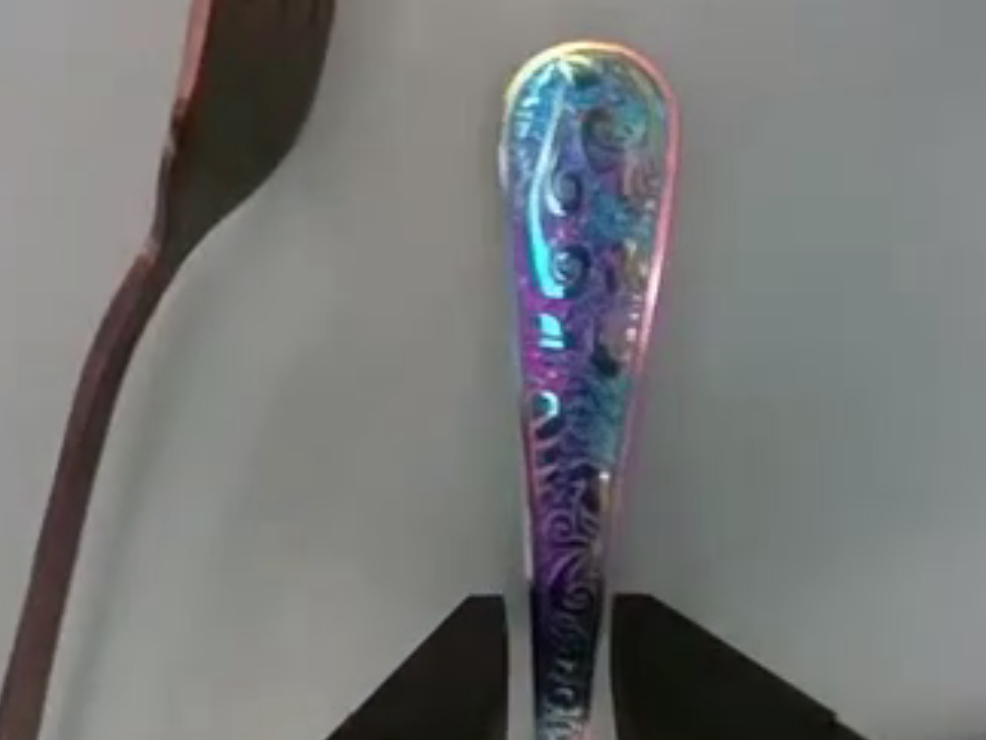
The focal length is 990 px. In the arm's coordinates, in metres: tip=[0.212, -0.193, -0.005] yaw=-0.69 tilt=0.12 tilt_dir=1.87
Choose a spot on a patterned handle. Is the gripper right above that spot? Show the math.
Patterned handle: pixel (564, 650)
Where the gripper would land: (553, 633)
Gap right in the picture ≈ 0.001 m
Gap up in the picture ≈ -0.001 m
Picture right, in the arm's axes = (cos(yaw), sin(yaw)) = (cos(-0.69), sin(-0.69)) = (0.771, -0.637)
Picture up, in the arm's axes = (-sin(yaw), cos(yaw)) = (0.637, 0.771)
Move = gap right * picture right + gap up * picture up = 0.001 * (0.771, -0.637) + (-0.001) * (0.637, 0.771) = (0.000, -0.001) m
Goal = tip + move = (0.212, -0.193) + (0.000, -0.001) = (0.212, -0.194) m
Length of the move = sqrt(0.000^2 + (-0.001)^2) = 0.001 m
Lined up (within 0.02 m)? 0.001 < 0.02, so yes
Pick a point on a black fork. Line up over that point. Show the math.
Black fork: pixel (251, 80)
Where the gripper would land: (553, 633)
Gap right in the picture ≈ -0.029 m
Gap up in the picture ≈ 0.058 m
Picture right, in the arm's axes = (cos(yaw), sin(yaw)) = (cos(-0.69), sin(-0.69)) = (0.771, -0.637)
Picture up, in the arm's axes = (-sin(yaw), cos(yaw)) = (0.637, 0.771)
Move = gap right * picture right + gap up * picture up = -0.029 * (0.771, -0.637) + 0.058 * (0.637, 0.771) = (0.015, 0.063) m
Goal = tip + move = (0.212, -0.193) + (0.015, 0.063) = (0.227, -0.130) m
Length of the move = sqrt(0.015^2 + 0.063^2) = 0.065 m
Lined up before the move (within 0.02 m)? 0.065 >= 0.02, so no
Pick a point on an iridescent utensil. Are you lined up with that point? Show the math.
Iridescent utensil: pixel (579, 299)
Where the gripper would land: (553, 633)
Gap right in the picture ≈ 0.002 m
Gap up in the picture ≈ 0.037 m
Picture right, in the arm's axes = (cos(yaw), sin(yaw)) = (cos(-0.69), sin(-0.69)) = (0.771, -0.637)
Picture up, in the arm's axes = (-sin(yaw), cos(yaw)) = (0.637, 0.771)
Move = gap right * picture right + gap up * picture up = 0.002 * (0.771, -0.637) + 0.037 * (0.637, 0.771) = (0.025, 0.027) m
Goal = tip + move = (0.212, -0.193) + (0.025, 0.027) = (0.237, -0.166) m
Length of the move = sqrt(0.025^2 + 0.027^2) = 0.037 m
Lined up (within 0.02 m)? 0.037 >= 0.02, so no
